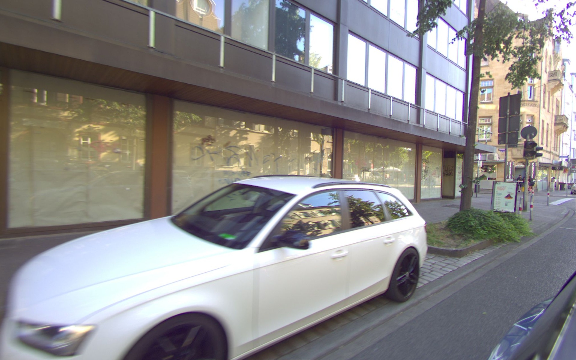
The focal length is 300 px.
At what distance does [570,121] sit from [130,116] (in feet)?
165

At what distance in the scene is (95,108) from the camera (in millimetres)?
5744

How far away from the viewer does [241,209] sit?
12.6 feet

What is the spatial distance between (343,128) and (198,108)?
5.39m

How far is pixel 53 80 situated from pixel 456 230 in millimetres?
8897

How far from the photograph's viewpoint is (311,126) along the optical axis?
9.56 metres

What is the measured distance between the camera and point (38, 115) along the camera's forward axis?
205 inches

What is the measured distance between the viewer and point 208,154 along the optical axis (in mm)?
7297

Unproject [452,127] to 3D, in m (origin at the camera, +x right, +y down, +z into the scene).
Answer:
(7.76, -2.19, 13.74)

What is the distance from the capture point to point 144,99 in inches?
248

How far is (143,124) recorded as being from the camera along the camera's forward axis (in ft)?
20.7

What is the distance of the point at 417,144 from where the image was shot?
14058mm

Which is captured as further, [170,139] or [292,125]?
[292,125]

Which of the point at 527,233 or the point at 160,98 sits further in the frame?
the point at 527,233

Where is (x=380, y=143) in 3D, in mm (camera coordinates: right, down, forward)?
(3952, -1300, 12177)

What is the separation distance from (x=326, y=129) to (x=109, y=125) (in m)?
6.76

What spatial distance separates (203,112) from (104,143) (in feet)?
7.39

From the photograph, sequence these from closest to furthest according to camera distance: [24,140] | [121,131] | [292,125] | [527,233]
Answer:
[24,140] < [121,131] < [527,233] < [292,125]

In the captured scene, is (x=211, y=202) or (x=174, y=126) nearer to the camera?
(x=211, y=202)

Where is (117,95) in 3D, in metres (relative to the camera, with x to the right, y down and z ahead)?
(-3.34, -1.57, 5.97)

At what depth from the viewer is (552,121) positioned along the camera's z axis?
115ft

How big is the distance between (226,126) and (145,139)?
1.99 meters

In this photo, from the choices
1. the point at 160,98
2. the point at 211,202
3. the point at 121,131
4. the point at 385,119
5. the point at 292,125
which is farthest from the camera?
the point at 385,119
